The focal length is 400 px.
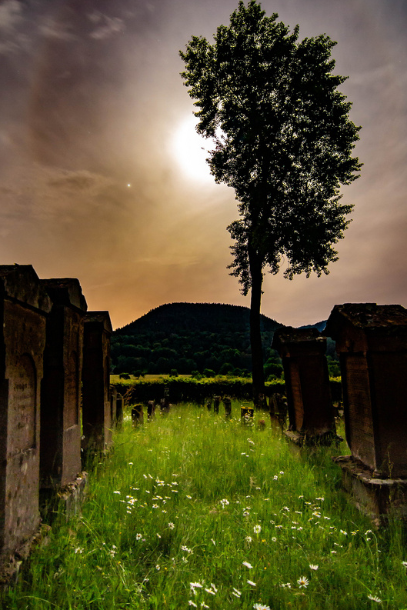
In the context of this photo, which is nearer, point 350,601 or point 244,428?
point 350,601

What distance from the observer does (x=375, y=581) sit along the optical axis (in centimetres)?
308

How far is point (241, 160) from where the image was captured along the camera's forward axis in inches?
596

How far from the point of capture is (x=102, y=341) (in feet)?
22.0

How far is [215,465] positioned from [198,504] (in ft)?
4.04

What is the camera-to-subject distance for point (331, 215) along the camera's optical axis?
1526 cm

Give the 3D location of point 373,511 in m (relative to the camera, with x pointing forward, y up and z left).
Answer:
(4.16, -2.02, -1.68)

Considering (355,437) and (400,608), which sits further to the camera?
(355,437)

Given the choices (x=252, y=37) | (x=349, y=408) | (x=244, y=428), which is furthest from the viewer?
(x=252, y=37)

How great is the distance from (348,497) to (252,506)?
1141 millimetres

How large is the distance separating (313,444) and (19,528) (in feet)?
15.1

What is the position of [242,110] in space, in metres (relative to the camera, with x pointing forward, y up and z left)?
(14.76, 7.50, -1.50)

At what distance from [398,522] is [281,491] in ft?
4.30

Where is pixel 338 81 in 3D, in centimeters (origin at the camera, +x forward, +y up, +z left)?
(1443, 839, -506)

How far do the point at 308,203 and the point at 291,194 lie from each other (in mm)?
710

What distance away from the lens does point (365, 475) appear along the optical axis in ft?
14.4

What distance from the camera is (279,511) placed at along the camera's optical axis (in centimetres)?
418

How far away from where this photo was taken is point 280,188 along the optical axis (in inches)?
593

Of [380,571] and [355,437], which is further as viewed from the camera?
[355,437]

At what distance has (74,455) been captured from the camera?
4713 mm

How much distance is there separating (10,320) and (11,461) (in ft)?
3.59

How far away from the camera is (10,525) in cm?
308

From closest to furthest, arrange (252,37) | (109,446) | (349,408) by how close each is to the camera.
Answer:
(349,408), (109,446), (252,37)
